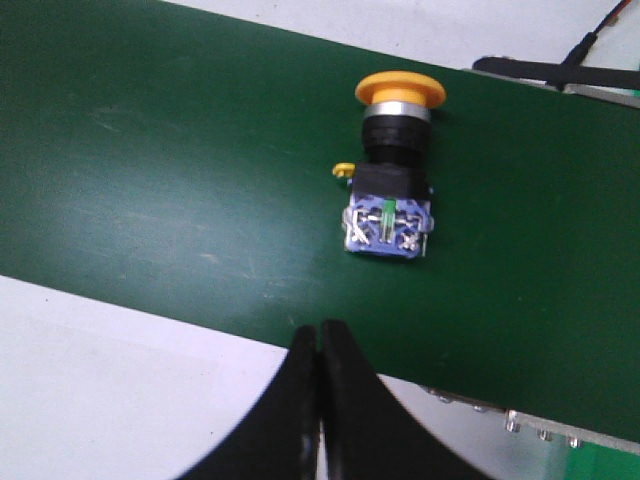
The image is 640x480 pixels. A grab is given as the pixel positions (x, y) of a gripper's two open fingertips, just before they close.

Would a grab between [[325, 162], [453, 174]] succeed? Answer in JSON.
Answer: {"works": true}

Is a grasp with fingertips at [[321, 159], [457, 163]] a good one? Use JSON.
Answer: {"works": true}

